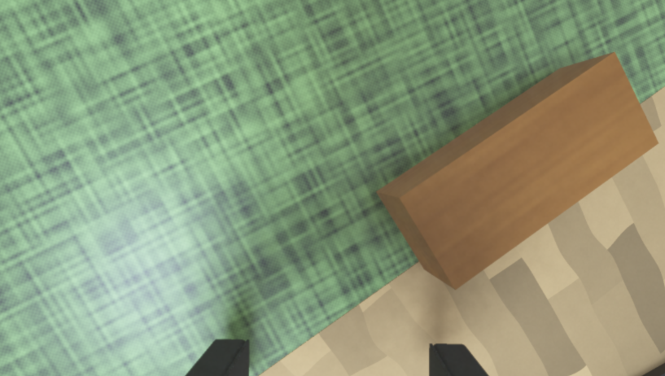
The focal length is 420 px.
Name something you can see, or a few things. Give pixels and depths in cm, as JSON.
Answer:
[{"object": "block", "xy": [518, 168], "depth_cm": 15.5}]

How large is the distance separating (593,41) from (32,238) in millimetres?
247

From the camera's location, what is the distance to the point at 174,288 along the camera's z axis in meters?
0.17

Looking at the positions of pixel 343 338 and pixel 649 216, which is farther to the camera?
pixel 649 216

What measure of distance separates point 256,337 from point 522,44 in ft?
0.56

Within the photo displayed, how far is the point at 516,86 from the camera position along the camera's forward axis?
0.609 ft

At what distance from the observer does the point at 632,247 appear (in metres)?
0.20

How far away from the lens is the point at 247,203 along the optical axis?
168 mm

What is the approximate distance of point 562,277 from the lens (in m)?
0.20

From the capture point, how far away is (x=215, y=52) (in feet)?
0.53

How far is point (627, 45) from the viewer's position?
0.19m

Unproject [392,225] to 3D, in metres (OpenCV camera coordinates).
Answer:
(0.026, 0.016, 0.179)

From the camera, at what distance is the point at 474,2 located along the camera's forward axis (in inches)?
7.07

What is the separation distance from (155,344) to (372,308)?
89 mm

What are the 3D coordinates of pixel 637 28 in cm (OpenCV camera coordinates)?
(14.1, -7.4, 19.5)

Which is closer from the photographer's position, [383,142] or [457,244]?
[457,244]

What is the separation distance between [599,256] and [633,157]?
0.186 ft

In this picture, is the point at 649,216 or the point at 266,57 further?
the point at 649,216
